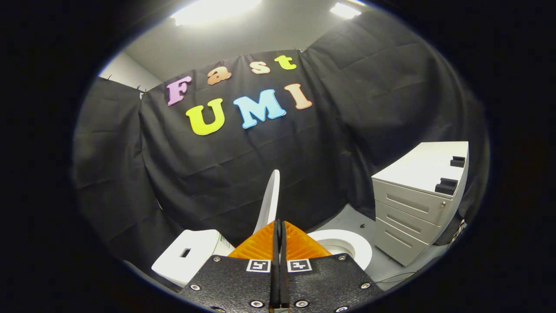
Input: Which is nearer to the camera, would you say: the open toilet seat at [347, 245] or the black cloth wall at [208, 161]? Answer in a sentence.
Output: In the depth comparison of the open toilet seat at [347, 245] and the black cloth wall at [208, 161], the closer one is the open toilet seat.
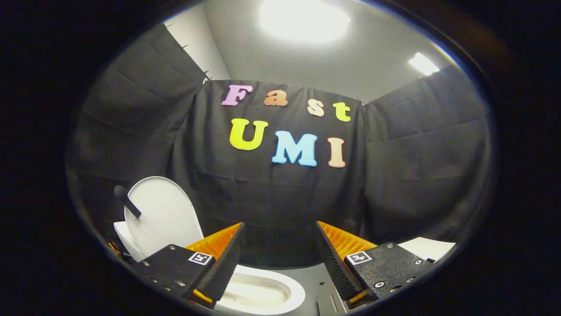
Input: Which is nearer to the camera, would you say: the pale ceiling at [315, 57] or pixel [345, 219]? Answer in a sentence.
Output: In the depth comparison of the pale ceiling at [315, 57] and pixel [345, 219], the closer one is pixel [345, 219].
